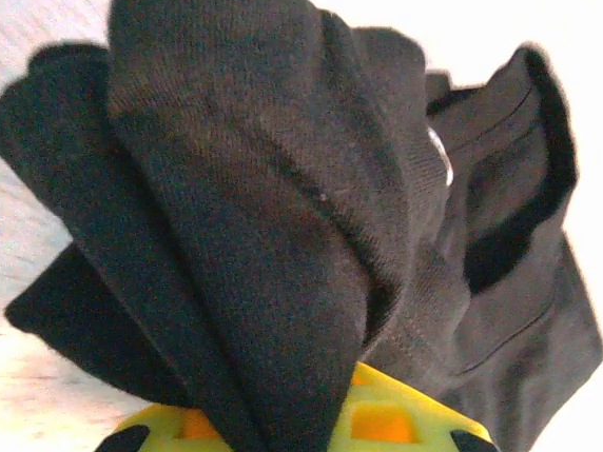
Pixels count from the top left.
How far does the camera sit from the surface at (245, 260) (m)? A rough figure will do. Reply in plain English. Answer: 0.06m.
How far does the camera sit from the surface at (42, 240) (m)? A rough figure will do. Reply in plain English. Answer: 0.14m.
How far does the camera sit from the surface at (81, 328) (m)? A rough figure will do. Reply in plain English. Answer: 0.07m.
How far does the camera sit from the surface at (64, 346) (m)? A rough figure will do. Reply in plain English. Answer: 0.07m.
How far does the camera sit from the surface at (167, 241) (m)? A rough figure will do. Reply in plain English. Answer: 0.06m.
